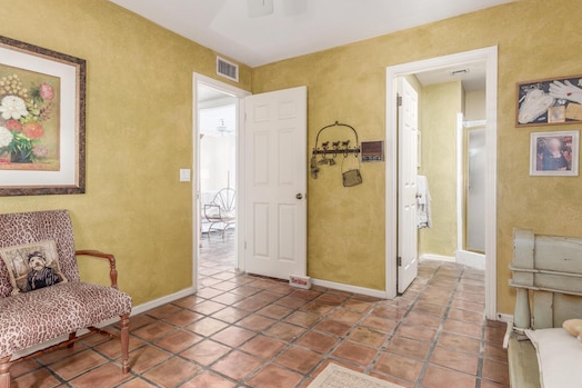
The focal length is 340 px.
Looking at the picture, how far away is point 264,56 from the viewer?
381cm

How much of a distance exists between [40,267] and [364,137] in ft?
9.52

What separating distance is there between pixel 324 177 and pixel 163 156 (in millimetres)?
1696

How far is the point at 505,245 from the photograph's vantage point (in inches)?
112

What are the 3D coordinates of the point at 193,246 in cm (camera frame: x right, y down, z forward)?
(-100, 53, 339)

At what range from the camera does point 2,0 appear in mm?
1961

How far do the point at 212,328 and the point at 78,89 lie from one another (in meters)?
2.06

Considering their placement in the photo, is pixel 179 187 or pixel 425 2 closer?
pixel 425 2

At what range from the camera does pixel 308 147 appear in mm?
3805

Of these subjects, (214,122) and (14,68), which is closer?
(14,68)

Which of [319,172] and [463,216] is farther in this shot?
[463,216]

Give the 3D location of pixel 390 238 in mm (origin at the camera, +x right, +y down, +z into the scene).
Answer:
(957, 429, 3342)

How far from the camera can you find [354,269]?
11.6 ft

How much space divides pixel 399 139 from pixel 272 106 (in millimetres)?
1473

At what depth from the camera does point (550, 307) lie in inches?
60.7

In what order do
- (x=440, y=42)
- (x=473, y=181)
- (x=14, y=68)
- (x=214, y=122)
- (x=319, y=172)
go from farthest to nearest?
(x=214, y=122)
(x=473, y=181)
(x=319, y=172)
(x=440, y=42)
(x=14, y=68)

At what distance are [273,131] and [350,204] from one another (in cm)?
123

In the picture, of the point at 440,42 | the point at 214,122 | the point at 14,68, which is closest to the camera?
the point at 14,68

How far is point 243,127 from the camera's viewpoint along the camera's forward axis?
4.12 metres

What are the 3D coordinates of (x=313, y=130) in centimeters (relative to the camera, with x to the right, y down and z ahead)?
(25, -71, 377)

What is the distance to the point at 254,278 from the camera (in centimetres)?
397

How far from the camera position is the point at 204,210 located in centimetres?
719

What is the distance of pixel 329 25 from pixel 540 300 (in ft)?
8.61
